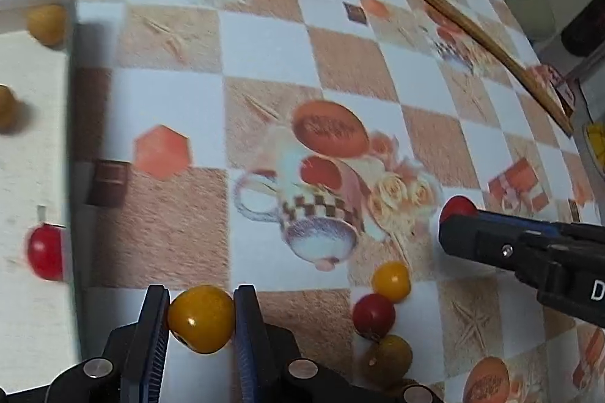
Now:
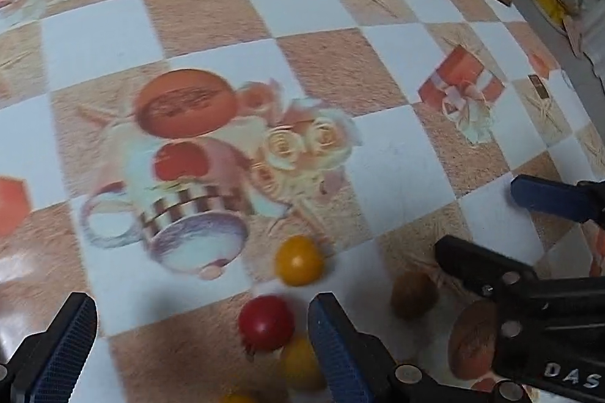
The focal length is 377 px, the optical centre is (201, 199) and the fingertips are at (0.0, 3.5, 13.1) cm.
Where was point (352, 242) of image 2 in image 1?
[423, 277]
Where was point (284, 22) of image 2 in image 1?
[408, 94]
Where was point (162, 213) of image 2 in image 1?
[300, 207]
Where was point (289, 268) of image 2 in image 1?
[387, 282]
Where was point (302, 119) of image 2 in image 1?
[409, 174]
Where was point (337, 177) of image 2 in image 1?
[423, 226]
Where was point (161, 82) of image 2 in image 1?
[316, 105]
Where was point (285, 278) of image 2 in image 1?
[377, 288]
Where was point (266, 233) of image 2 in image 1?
[369, 250]
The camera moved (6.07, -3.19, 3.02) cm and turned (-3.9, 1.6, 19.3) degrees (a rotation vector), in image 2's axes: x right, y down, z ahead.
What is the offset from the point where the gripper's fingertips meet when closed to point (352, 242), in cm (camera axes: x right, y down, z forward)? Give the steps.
In image 1: (423, 277)
Lens distortion: large, but it has little effect on this depth
Without the rotation = (423, 277) rotated by (3.9, -1.6, -19.3) degrees = (417, 176)
Shift in y = 176 - 242 = -66 px
Pixels from centre = 176 - 199 = -23 px
Depth = (focal length · move down - pixels from centre · move ahead) / shift = (377 · (-3.19) - (-23) · 3.02) / (-66) = (-1202.63 - (-69.46)) / (-66) = -1133.17 / (-66) = 17.2 cm
Right of the camera ≈ 7.3 cm
Down from the camera ≈ 2.0 cm
Offset = (right, down, depth) - fingertips = (7.3, 2.0, 17.2) - (0.0, 3.5, 13.1) = (7.3, -1.5, 4.1) cm
Is that point where the fingertips would close? no
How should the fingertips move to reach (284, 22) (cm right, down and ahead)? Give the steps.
In image 1: (408, 94)
Lens distortion: too large to triangulate
Depth by eye ≈ 21.3 cm
Right of the camera ≈ 5.2 cm
Down from the camera ≈ -11.1 cm
Offset = (right, down, depth) - fingertips = (5.2, -11.1, 21.3) - (0.0, 3.5, 13.1) = (5.2, -14.6, 8.2) cm
Is that point where the fingertips would close? no
